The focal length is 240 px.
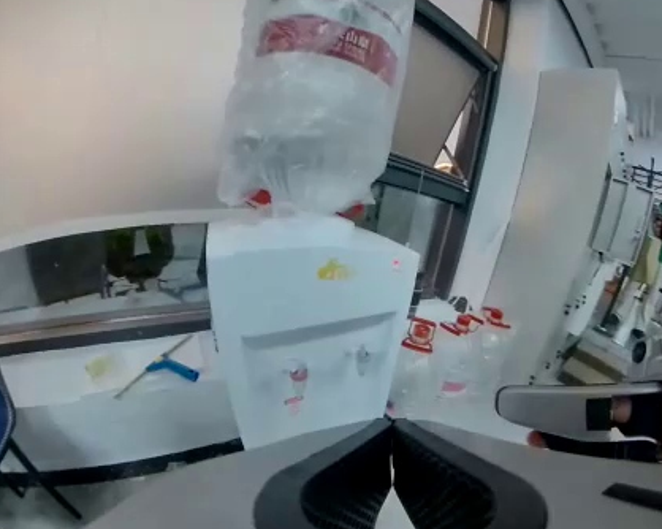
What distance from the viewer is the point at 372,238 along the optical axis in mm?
360

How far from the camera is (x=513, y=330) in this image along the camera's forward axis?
2.960 feet

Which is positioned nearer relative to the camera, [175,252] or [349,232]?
[349,232]

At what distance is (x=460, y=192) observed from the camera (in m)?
1.20

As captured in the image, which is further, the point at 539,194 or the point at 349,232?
the point at 539,194

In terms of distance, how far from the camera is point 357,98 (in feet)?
0.94

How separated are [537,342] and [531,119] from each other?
3.867ft

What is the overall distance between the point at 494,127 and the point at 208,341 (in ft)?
5.70

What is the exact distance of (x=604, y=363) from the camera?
0.91m

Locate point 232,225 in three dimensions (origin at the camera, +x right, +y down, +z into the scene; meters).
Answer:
(-0.132, -0.053, 0.322)

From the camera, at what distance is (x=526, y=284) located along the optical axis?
0.93m

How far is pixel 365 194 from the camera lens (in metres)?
0.42

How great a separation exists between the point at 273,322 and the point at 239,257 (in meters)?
0.09

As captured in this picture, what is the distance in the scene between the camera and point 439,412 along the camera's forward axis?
89.8cm

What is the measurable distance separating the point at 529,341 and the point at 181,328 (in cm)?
155.9

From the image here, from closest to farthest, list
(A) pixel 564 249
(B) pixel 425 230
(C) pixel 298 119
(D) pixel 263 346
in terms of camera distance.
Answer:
(C) pixel 298 119
(D) pixel 263 346
(A) pixel 564 249
(B) pixel 425 230

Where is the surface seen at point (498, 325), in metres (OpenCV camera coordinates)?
(0.760, 0.266, 0.894)
